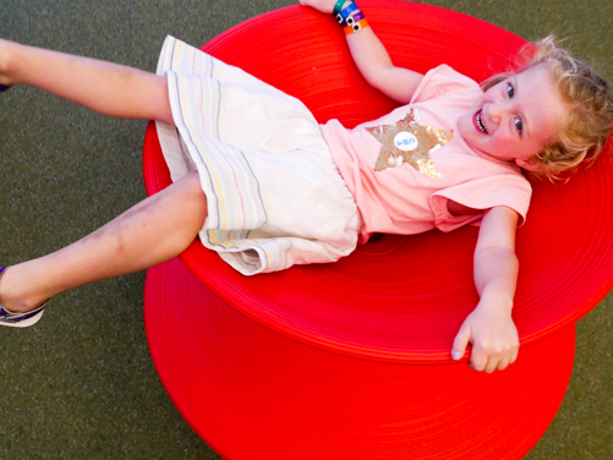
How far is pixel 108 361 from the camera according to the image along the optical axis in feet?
4.39

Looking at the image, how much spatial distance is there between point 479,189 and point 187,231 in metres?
0.54

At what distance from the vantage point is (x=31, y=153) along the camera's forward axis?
1.53 meters

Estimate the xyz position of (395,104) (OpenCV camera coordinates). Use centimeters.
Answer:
(21, -29, 132)

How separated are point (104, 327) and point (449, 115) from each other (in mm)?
932

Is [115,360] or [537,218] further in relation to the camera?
[115,360]

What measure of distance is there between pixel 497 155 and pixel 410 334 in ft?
1.47

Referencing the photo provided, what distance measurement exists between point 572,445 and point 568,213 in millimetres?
632

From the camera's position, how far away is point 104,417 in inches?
50.6

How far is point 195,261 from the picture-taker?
36.1 inches

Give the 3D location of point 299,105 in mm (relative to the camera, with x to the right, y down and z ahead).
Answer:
(-15, -258, 1170)

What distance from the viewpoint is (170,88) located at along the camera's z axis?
1019 millimetres

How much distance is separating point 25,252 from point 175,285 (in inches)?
16.4

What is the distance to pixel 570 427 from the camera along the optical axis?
1.37 m

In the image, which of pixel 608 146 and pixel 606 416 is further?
pixel 606 416

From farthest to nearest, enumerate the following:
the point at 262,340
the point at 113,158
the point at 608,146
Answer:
the point at 113,158
the point at 262,340
the point at 608,146

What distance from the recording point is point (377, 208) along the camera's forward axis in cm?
116

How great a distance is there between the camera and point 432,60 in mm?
1262

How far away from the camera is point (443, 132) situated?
1.16 meters

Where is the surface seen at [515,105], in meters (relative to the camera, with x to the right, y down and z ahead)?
(0.39, -0.23, 1.06)

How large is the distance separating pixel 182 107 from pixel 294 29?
0.35 meters

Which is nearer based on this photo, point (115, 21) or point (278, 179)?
point (278, 179)

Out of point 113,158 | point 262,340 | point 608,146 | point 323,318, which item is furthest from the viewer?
point 113,158
